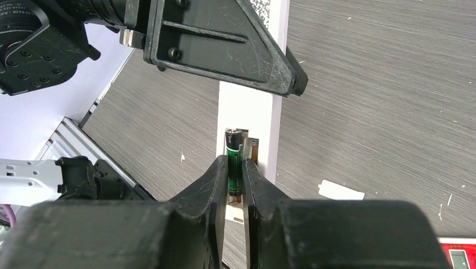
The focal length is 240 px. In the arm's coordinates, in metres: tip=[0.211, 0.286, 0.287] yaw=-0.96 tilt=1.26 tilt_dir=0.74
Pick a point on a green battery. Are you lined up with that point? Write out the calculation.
Green battery: pixel (233, 139)
Where the gripper would land if it went straight down: (234, 162)
Offset right in the image ≈ 0.005 m
Offset up in the image ≈ 0.010 m
Image right, in the arm's axes = (cos(yaw), sin(yaw)) = (cos(-0.96), sin(-0.96)) = (0.574, -0.819)
Image up, in the arm's axes = (-sin(yaw), cos(yaw)) = (0.819, 0.574)
Move = offset right × image right + offset up × image up = 0.005 × (0.574, -0.819) + 0.010 × (0.819, 0.574) = (0.011, 0.002) m
Goal = tip + move = (0.211, 0.286) + (0.011, 0.002) = (0.222, 0.288) m
Distance to move = √(0.011² + 0.002²) = 0.011 m
Lined up (within 0.02 m)? 0.011 < 0.02, so yes
